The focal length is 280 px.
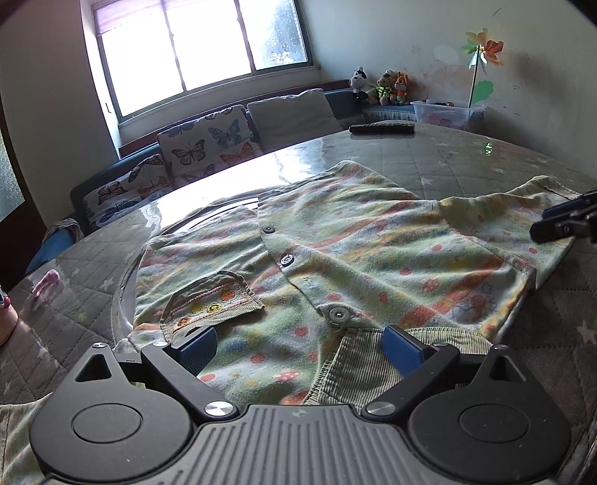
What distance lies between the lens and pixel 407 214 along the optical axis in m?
0.256

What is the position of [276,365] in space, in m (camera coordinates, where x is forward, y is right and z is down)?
(0.162, -0.015, 0.063)

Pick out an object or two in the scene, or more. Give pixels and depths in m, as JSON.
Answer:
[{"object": "tabletop", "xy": [466, 157], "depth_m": 0.397}, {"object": "shirt", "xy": [335, 261], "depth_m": 0.220}]

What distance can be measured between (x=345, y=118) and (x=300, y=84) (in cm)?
93.7

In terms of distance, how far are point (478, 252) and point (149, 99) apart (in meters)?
2.814

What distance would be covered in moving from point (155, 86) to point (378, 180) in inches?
104.71

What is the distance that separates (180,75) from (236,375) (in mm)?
2818

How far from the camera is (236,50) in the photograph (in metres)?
2.106

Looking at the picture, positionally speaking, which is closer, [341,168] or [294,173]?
[341,168]

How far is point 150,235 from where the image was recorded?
0.382 m

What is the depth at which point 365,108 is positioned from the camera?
76.45 inches

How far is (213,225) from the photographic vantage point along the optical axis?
1.173 feet

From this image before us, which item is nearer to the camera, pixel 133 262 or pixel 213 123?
pixel 133 262

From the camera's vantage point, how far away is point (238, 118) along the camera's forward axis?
1.619 meters

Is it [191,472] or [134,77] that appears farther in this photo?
[134,77]

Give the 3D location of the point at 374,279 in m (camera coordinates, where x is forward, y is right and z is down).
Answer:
(0.192, 0.052, 0.013)

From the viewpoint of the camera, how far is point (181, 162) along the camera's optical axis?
61.25 inches

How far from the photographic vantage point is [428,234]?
0.231 meters
